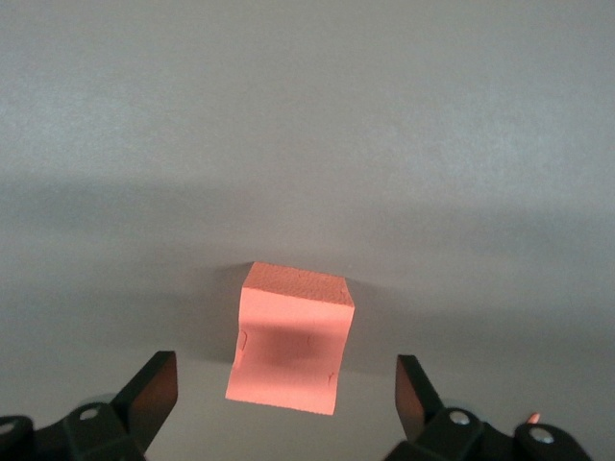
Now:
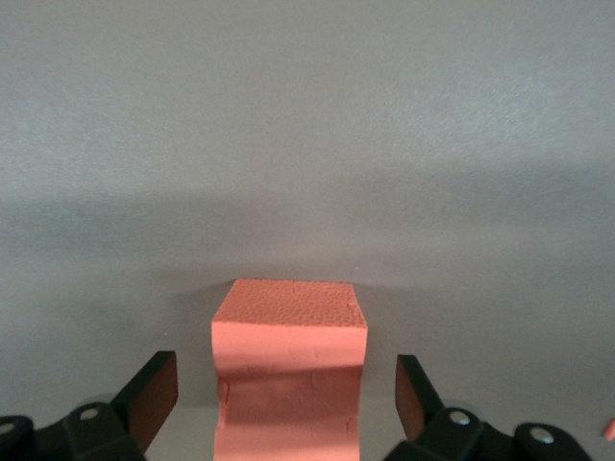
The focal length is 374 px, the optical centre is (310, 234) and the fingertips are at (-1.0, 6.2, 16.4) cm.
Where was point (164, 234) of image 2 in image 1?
[185, 218]
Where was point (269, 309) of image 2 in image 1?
[283, 286]
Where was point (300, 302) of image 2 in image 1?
[305, 284]
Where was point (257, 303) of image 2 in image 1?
[273, 280]
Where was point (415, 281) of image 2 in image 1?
[394, 283]
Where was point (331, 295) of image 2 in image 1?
[328, 283]
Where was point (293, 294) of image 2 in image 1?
[299, 278]
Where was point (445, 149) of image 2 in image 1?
[430, 183]
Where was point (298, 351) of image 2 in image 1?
[302, 318]
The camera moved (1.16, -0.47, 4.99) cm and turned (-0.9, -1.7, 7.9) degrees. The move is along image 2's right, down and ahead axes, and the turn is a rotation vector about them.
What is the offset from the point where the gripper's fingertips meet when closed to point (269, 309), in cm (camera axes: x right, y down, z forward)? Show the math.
In image 1: (283, 286)
Lens distortion: small
Without the rotation = (283, 286) rotated by (0.9, 1.7, -7.9) degrees = (301, 282)
Shift in x = 301 - 269 = 32 px
Pixels from centre = 301 - 310 = -9 px
Depth = (focal length * move right - pixels from centre * move ahead) / shift = (374 * 1.16 - (-9) * 4.99) / 32 = (433.84 - (-44.91)) / 32 = 478.75 / 32 = 15.0 cm
Right of the camera = (x - centre x) * depth / focal length = (269 - 310) * 15.0 / 374 = -1.6 cm
Down from the camera = (y - centre y) * depth / focal length = (309 - 234) * 15.0 / 374 = 3.0 cm
From the fingertips = (right, down, depth) - fingertips = (-1.6, 3.0, 15.0) - (-1.0, 6.2, 16.4) = (-0.6, -3.2, -1.4) cm
Would closing now pinch that exact spot? no
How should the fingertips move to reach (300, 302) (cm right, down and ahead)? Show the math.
In image 1: (305, 284)
Lens distortion: small
Without the rotation = (305, 284) rotated by (0.9, 1.7, -7.9) degrees = (323, 278)
Shift in y = 278 - 302 = -24 px
Pixels from centre = 278 - 234 = 44 px
Depth = (focal length * move down - pixels from centre * move ahead) / shift = (374 * (-0.47) - 44 * 4.99) / (-24) = (-175.78 - 219.56) / (-24) = -395.34 / (-24) = 16.5 cm
Right of the camera = (x - centre x) * depth / focal length = (300 - 310) * 16.5 / 374 = -0.4 cm
Down from the camera = (y - centre y) * depth / focal length = (302 - 234) * 16.5 / 374 = 3.0 cm
From the fingertips = (right, down, depth) - fingertips = (-0.4, 3.0, 16.5) - (-1.0, 6.2, 16.4) = (0.6, -3.2, 0.1) cm
Would closing now pinch that exact spot? no
